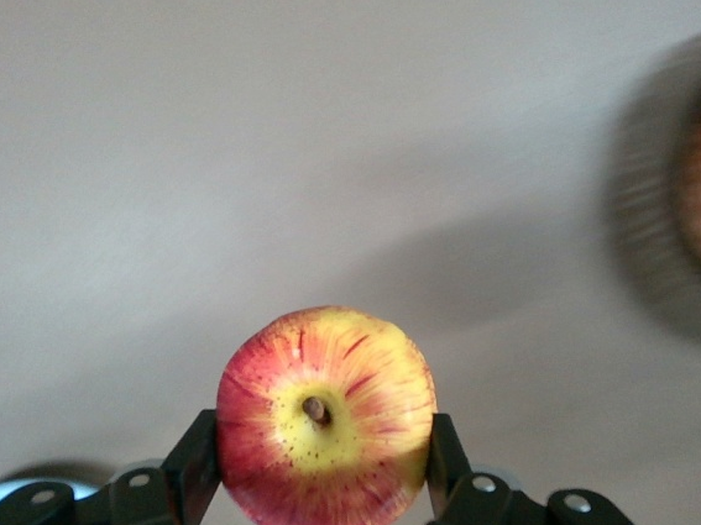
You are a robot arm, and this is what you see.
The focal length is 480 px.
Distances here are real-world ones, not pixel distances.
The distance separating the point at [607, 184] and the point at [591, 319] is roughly 10.1 centimetres.
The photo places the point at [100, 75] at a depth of 32.6 centimetres.
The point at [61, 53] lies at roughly 32.4 centimetres from the camera.
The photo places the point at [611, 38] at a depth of 33.9 centimetres.
